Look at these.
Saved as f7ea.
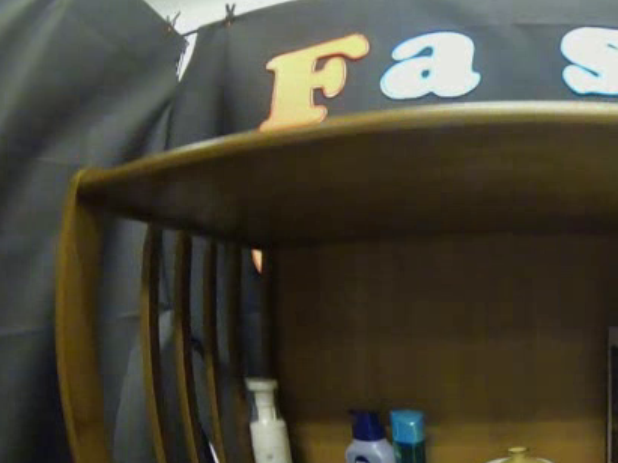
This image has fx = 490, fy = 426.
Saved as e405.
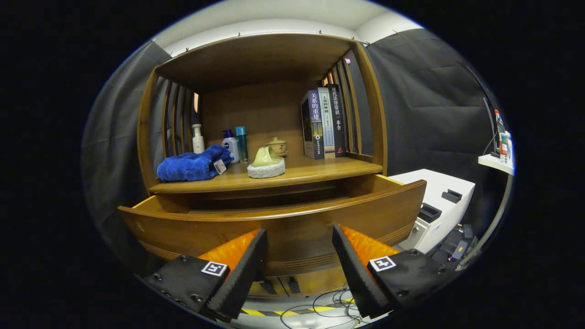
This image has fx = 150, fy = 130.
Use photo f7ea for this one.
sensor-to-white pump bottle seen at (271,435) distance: 54.4 cm
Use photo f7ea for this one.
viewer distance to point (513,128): 27.4 cm
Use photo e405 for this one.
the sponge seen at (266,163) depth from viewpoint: 28.4 cm
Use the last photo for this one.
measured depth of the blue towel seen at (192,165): 27.1 cm
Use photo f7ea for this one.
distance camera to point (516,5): 113.8 cm
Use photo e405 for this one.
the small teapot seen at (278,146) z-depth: 51.6 cm
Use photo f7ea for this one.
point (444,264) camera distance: 60.7 cm
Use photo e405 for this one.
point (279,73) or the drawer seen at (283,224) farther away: point (279,73)
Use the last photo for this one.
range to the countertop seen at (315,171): 29.6 cm
